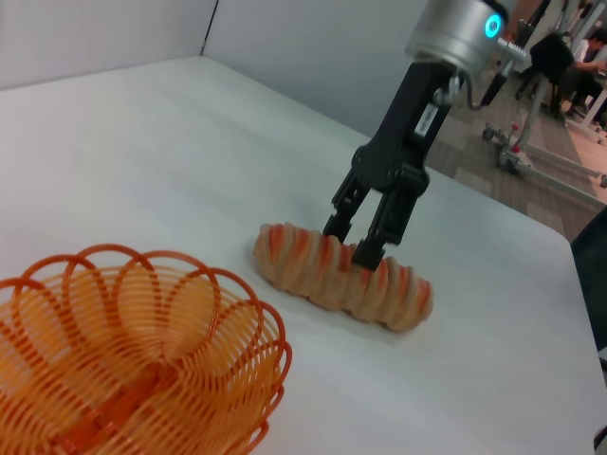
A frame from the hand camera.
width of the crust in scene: 2.0 inches.
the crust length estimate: 5.2 inches.
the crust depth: 15.6 inches.
